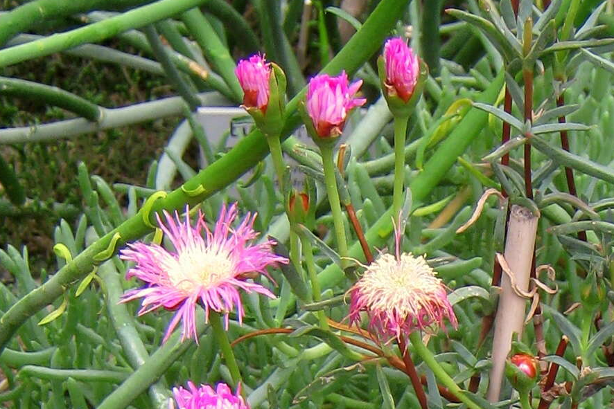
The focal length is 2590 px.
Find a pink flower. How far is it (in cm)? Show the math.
Position in the image: (199, 268)
Endpoints: (125, 297), (272, 246)
Span in pixels = sqrt((272 - 125)^2 + (297 - 246)^2) = 156 px
True span: about 5.7 cm
Distance = focal length * true span / span in pixels = 2590 * 5.7 / 156 = 94.6 cm
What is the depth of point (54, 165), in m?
1.787
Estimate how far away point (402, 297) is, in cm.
91.5
